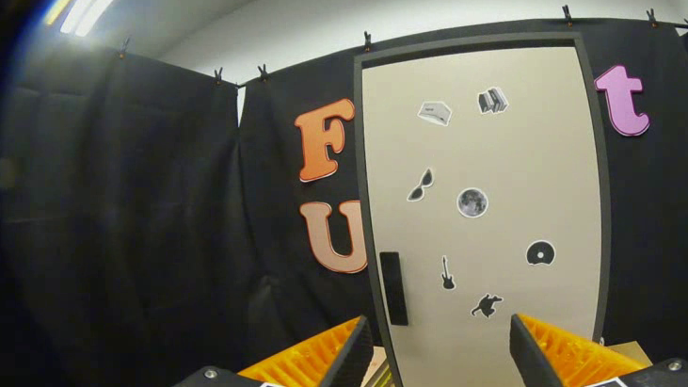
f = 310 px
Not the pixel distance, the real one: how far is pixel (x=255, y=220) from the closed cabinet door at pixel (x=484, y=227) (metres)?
1.04 metres.
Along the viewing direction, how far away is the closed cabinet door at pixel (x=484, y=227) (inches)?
15 inches.
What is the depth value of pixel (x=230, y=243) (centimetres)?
119 centimetres.
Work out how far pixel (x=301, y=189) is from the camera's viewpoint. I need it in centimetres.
117 centimetres.
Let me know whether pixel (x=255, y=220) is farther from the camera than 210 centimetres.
No.
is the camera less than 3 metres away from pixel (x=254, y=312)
Yes.
